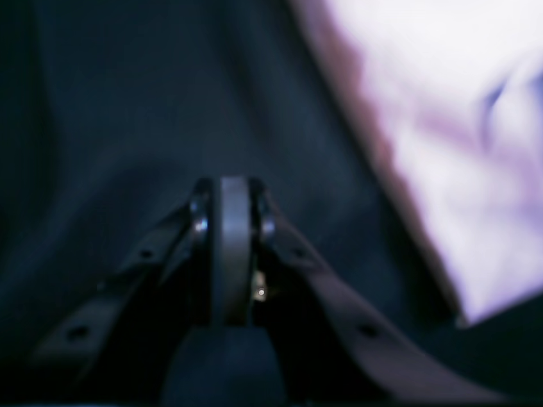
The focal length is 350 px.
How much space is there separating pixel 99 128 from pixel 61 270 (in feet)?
0.286

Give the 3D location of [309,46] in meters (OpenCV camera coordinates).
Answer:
(0.021, -0.090, 0.207)

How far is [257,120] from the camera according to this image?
0.196m

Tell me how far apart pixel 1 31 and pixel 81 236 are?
13.6cm

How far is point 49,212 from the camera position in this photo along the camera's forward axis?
19.2 cm

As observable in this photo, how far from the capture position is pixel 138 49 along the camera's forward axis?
0.196 meters

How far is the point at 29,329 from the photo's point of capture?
190 mm

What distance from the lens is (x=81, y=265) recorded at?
0.625 feet

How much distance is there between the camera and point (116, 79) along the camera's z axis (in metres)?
0.196

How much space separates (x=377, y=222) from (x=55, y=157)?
19.2cm

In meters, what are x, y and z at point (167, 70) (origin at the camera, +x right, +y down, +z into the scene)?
(-0.060, -0.076, 0.196)

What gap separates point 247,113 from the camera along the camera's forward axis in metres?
0.195

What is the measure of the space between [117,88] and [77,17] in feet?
0.165

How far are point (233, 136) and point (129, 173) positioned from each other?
0.209 feet

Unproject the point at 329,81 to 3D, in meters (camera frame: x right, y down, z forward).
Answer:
(0.032, -0.069, 0.207)

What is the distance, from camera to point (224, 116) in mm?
194

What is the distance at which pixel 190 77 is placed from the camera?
0.641ft

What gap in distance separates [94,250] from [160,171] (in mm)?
61
